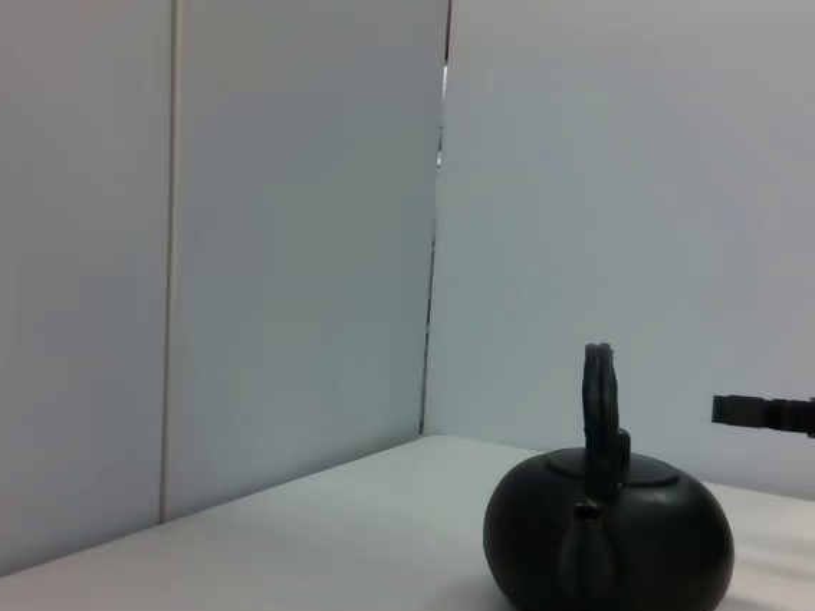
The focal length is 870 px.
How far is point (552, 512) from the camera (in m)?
0.45
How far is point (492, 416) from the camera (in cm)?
94.3
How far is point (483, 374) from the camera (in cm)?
94.4
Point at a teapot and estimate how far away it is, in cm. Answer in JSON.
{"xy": [610, 552], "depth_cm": 43.6}
